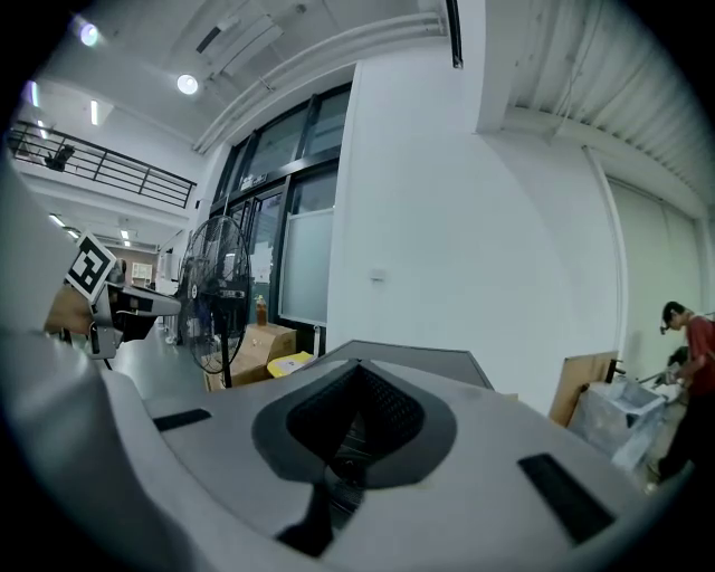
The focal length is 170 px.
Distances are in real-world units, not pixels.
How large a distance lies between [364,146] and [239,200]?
101.46 inches

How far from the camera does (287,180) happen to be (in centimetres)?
195.4

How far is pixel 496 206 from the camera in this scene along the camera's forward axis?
86.8 cm

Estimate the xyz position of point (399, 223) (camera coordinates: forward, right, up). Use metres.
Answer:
(1.108, 0.254, 0.381)

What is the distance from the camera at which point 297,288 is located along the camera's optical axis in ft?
6.04

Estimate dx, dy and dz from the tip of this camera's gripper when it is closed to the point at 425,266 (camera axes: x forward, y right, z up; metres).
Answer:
(0.922, 0.405, 0.137)

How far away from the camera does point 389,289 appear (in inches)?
43.46

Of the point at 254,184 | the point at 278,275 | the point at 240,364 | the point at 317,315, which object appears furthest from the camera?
the point at 254,184

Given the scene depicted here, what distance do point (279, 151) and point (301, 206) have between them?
1553 millimetres

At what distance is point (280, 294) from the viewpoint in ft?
6.32

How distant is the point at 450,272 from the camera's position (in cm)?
96.6

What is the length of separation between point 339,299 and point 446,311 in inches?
28.79

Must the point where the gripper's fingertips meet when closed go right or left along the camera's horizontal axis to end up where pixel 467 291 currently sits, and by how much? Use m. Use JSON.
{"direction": "right", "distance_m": 0.643}

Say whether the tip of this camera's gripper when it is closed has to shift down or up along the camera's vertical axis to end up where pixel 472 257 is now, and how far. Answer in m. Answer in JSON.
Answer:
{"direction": "up", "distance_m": 0.189}

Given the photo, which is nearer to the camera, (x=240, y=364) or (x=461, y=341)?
(x=461, y=341)

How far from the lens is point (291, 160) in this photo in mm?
2156

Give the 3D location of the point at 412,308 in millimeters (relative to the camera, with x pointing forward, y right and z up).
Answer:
(1039, 322, -186)

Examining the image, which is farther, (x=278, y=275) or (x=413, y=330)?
(x=278, y=275)

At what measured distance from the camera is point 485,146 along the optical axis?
2.908 feet

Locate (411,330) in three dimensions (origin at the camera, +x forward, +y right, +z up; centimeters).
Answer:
(103.0, 31.6, -32.2)

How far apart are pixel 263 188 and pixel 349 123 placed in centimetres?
164.4

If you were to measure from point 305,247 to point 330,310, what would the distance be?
3.047 feet

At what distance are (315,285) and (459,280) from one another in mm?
1349

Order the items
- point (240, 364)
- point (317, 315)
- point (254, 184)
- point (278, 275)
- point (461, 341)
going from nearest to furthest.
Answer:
point (461, 341), point (240, 364), point (317, 315), point (278, 275), point (254, 184)

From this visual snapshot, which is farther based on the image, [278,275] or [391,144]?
[278,275]

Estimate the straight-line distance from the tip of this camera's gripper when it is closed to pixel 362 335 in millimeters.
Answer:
1093

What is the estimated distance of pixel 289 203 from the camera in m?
2.00
